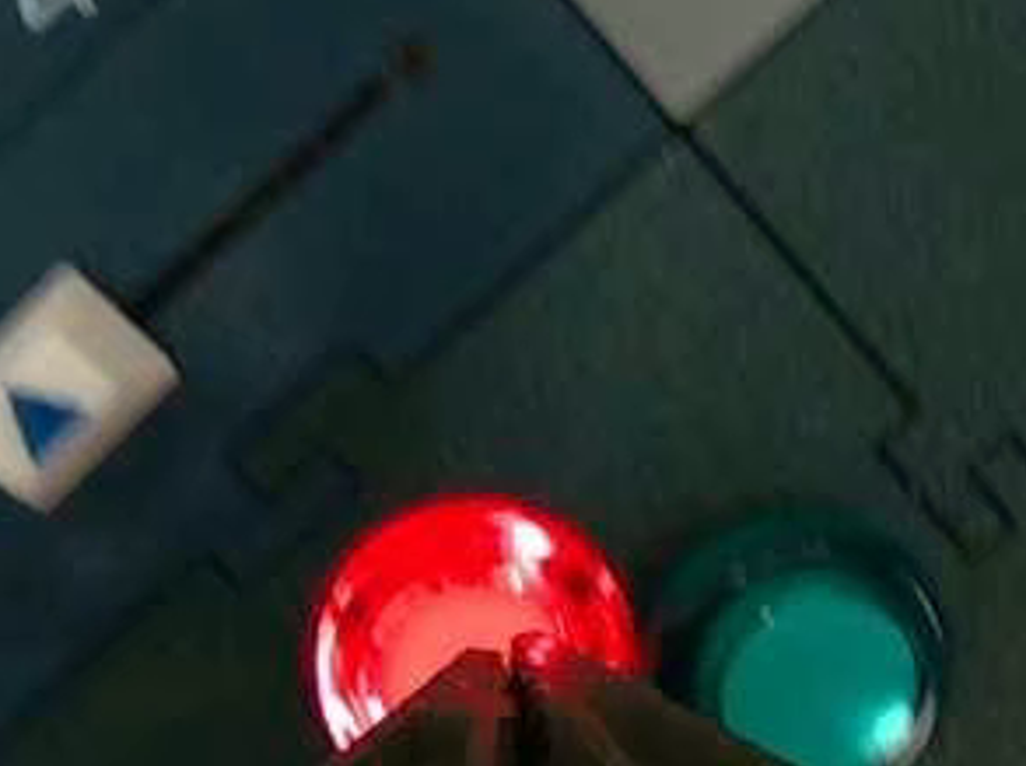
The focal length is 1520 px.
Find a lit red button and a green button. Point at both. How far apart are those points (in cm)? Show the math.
Lit red button: at (456, 599), depth: about 14.7 cm
Green button: at (803, 652), depth: about 14.7 cm
Gap across the image: about 3.4 cm
Depth gap = 14.7 - 14.7 = 0.0 cm
Straight-line distance = sqrt(gap across the image^2 + depth gap^2) = sqrt(3.4^2 + 0.0^2) = 3.4 cm
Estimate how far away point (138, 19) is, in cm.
13.8
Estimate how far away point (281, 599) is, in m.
0.150
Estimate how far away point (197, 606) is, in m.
0.150
